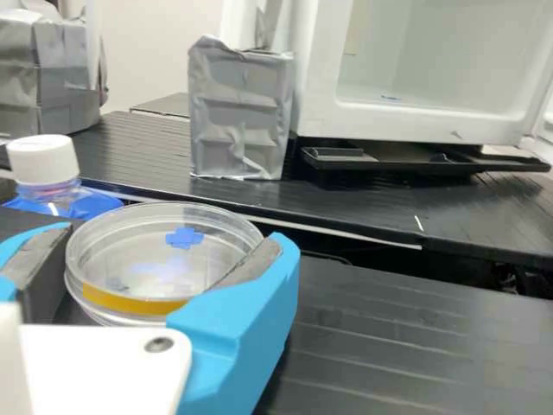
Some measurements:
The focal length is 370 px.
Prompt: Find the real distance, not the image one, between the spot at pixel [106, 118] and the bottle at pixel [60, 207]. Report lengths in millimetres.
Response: 283

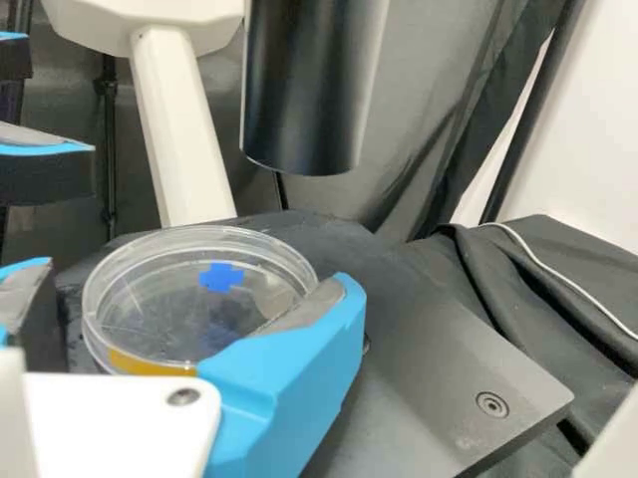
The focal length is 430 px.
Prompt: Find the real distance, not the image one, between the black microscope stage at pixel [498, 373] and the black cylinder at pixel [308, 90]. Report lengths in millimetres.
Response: 142

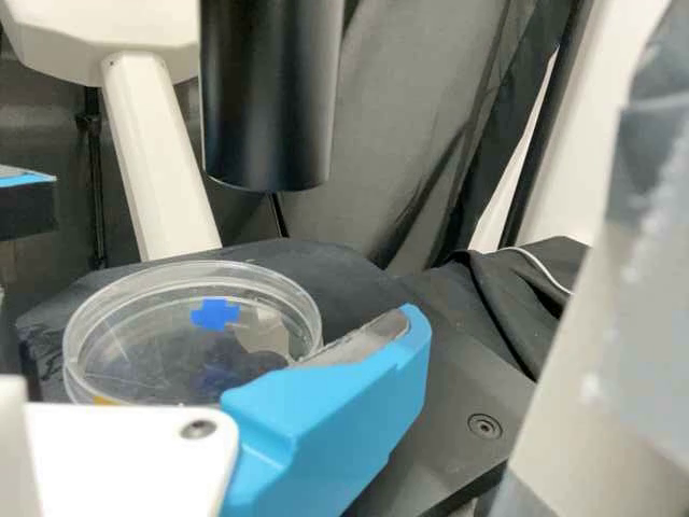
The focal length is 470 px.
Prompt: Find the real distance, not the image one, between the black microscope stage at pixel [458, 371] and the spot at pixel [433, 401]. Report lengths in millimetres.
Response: 23

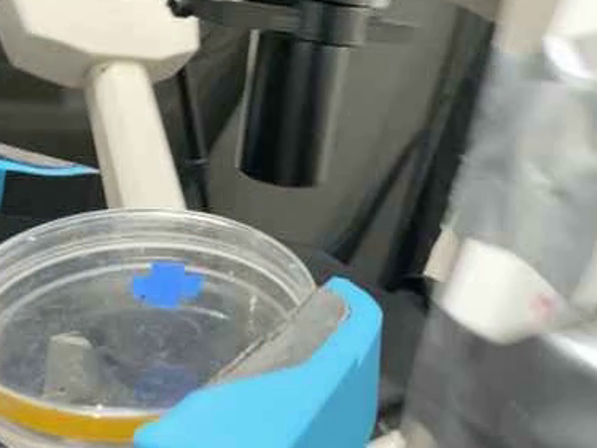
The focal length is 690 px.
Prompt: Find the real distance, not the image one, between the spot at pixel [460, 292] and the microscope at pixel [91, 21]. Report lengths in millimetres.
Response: 374

